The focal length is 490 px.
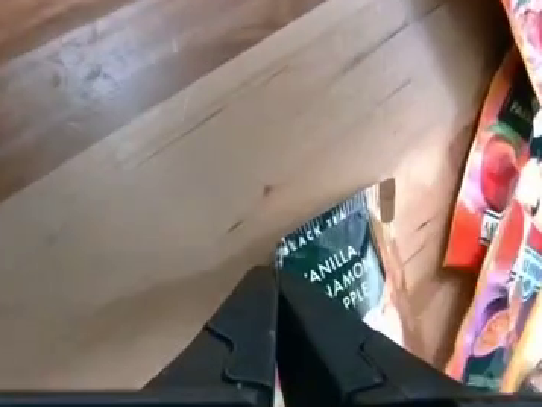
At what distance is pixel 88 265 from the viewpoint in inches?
3.62

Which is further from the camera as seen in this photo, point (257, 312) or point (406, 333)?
point (406, 333)

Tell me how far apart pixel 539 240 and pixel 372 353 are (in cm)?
12.9

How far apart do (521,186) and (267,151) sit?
0.106 metres

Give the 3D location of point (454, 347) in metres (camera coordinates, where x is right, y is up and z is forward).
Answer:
(0.062, -0.049, 0.172)

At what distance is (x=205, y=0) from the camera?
100 millimetres

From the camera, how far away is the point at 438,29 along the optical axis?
0.485 feet

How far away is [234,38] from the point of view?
0.106 meters

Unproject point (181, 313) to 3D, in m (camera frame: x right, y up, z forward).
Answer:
(-0.020, -0.024, 0.106)

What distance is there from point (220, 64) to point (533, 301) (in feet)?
0.479

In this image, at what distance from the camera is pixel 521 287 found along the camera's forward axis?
174mm

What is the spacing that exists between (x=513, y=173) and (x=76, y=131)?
0.145 m

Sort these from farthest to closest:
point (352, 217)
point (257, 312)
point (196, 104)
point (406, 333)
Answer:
point (406, 333)
point (352, 217)
point (196, 104)
point (257, 312)

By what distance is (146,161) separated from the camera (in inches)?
3.81

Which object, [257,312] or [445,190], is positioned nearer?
[257,312]

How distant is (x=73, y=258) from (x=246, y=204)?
0.040 metres

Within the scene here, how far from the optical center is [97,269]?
0.093 m

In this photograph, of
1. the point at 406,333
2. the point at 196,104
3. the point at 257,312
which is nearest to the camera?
the point at 257,312

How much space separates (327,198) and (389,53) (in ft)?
0.144

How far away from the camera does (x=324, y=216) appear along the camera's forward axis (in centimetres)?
12.8

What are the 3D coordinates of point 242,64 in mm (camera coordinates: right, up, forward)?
(-7, 30, 108)

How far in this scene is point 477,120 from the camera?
165mm

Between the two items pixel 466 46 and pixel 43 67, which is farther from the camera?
pixel 466 46
